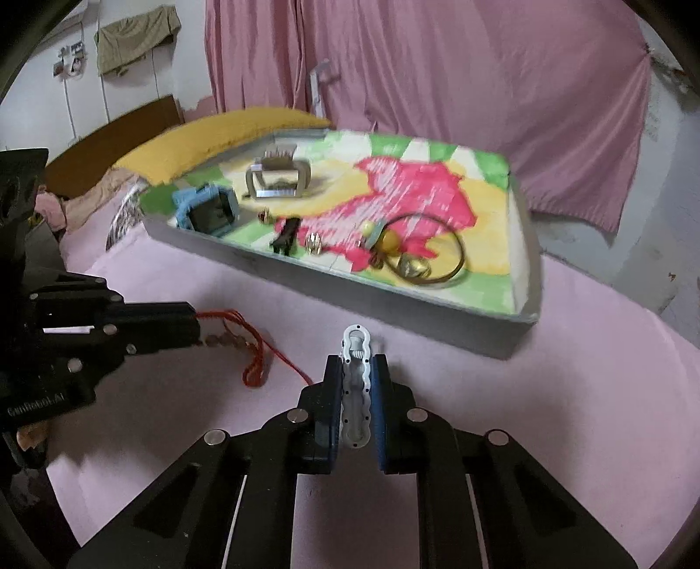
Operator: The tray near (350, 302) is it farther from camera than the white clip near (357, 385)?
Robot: yep
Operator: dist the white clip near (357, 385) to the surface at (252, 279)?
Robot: Around 10.5 cm, point to point.
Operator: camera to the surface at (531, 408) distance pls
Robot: 11.2 cm.
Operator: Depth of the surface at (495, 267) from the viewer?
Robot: About 17.6 cm from the camera.
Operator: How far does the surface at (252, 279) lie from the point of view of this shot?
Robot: It's about 17.4 cm away.
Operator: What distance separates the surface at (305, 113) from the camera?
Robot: The depth is 73.6 cm.
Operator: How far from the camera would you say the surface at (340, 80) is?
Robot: Maybe 103.5 cm.
